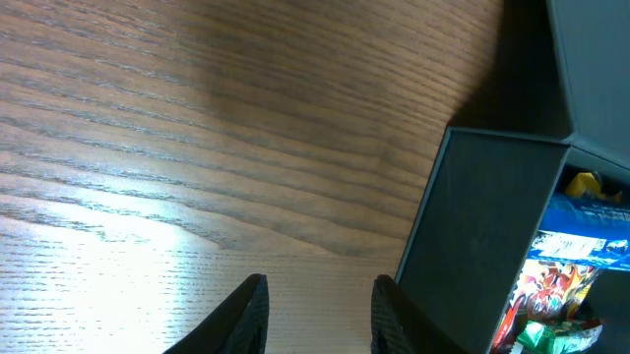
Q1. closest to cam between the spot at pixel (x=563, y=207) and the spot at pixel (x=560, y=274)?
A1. The spot at pixel (x=563, y=207)

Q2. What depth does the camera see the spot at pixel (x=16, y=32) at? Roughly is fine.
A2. 5 in

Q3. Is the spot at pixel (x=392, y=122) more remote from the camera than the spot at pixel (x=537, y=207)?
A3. Yes

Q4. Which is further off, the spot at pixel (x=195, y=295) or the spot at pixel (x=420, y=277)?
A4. The spot at pixel (x=420, y=277)

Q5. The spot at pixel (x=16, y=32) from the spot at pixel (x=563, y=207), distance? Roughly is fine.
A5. 11 in

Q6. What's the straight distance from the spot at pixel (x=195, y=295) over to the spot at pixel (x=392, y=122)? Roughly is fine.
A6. 6 in

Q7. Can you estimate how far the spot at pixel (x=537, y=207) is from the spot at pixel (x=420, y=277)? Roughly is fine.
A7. 4 in

